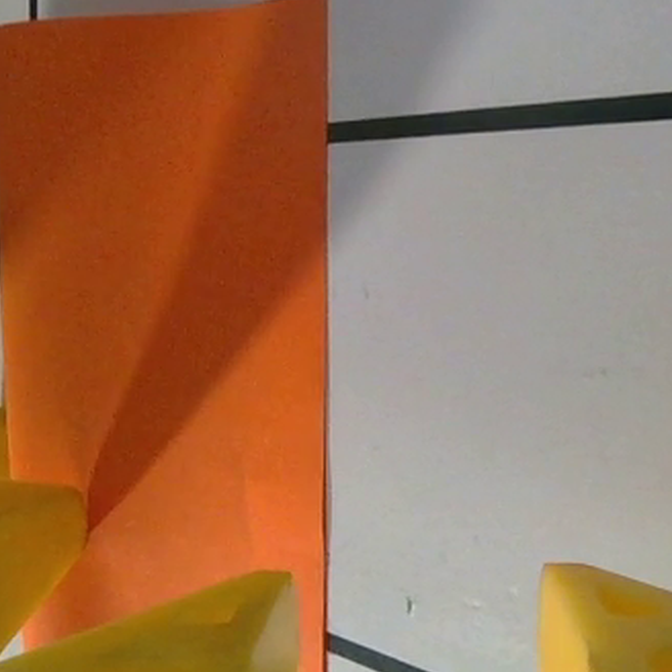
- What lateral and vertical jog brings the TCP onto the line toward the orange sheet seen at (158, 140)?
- Left by 55mm; up by 27mm.
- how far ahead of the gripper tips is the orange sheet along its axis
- Approx. 108mm.
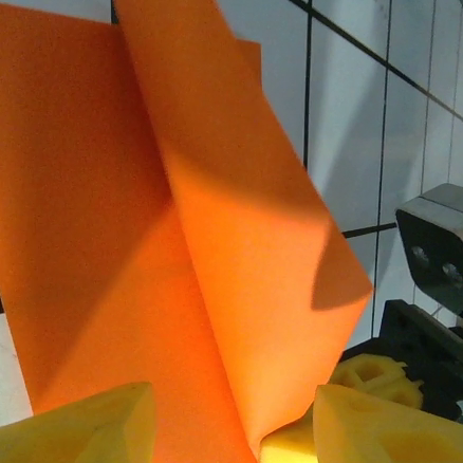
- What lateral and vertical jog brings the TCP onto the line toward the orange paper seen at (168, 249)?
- Left by 19mm; up by 17mm.
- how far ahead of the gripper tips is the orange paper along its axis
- Approx. 43mm.
